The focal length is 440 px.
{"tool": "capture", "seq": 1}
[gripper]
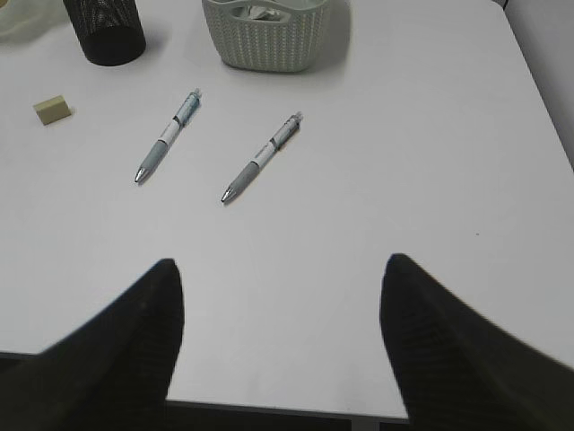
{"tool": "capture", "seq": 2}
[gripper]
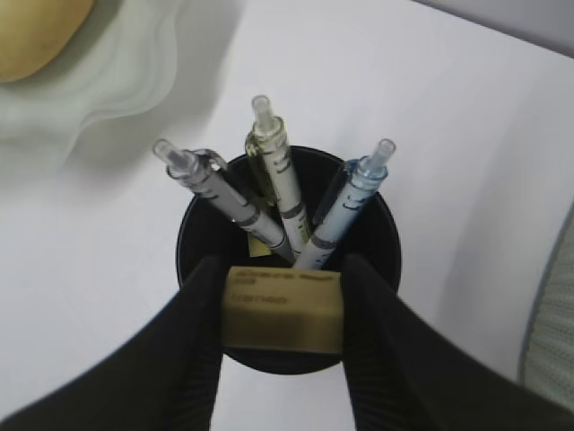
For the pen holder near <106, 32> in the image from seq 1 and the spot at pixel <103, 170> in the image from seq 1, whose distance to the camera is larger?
The pen holder near <106, 32> in the image from seq 1
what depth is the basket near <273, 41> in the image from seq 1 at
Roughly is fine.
About 502 millimetres
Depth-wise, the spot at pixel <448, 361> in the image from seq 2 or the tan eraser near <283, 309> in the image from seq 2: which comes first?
The spot at pixel <448, 361> in the image from seq 2
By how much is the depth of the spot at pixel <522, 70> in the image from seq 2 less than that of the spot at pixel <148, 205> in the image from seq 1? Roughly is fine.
161 millimetres
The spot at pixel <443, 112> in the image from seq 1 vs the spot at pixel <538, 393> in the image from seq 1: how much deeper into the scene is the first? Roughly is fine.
About 445 millimetres
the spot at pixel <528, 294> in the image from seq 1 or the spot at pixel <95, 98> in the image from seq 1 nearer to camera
The spot at pixel <528, 294> in the image from seq 1
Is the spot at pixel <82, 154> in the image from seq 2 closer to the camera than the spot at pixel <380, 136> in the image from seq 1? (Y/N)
Y
